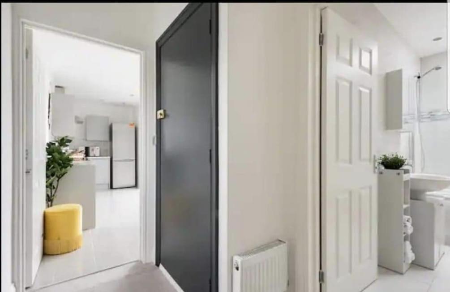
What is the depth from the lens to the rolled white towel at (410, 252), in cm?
220.9
